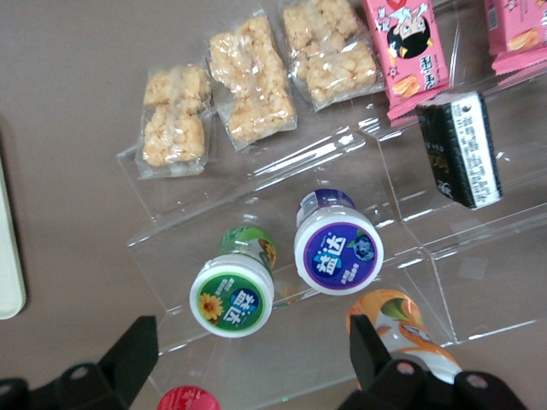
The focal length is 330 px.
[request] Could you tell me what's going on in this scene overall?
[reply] A clear plastic display holder sits on a plain grey-brown surface, with packaged snacks and small tubs arranged on it. There are crumbly-looking pale snacks in clear wrappers, pink packets, a black and white box and several colourful containers. The dark jaws of a gripper reach in from the bottom edge.
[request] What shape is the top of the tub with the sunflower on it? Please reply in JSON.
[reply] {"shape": "round"}
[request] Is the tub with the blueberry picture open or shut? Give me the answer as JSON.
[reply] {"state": "shut"}
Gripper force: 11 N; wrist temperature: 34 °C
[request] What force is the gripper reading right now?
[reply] 11 N
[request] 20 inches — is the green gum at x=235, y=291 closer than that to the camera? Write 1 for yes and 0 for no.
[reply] 1
